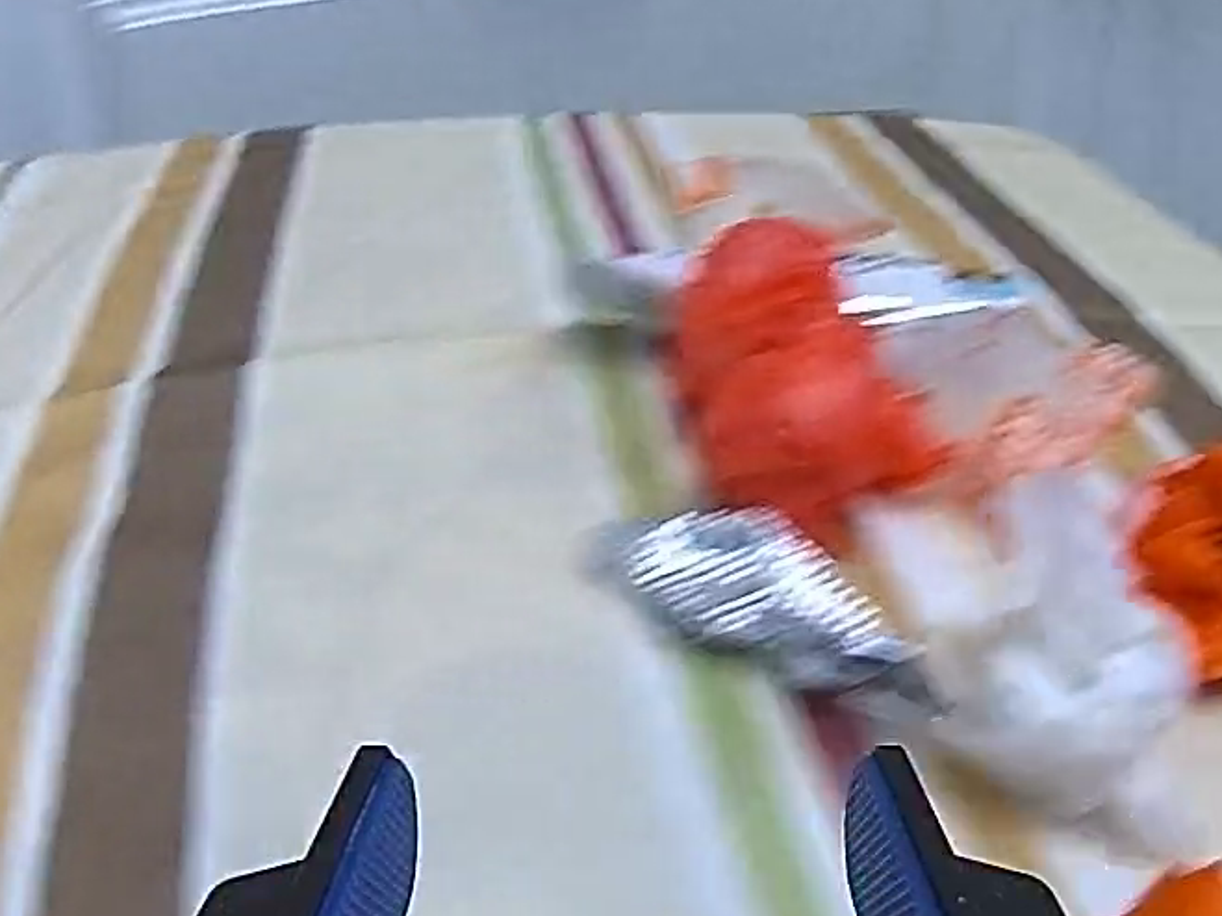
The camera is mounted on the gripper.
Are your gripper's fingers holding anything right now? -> No, there is nothing held between my two fingers.
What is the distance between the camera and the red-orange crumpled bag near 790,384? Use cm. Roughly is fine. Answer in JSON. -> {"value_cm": 24}
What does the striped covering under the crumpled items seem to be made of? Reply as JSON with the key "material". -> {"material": "fabric"}
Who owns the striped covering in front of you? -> I can't tell who owns it from this photo.
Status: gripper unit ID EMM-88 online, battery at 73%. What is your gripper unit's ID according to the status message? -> The gripper unit's ID is EMM-88.
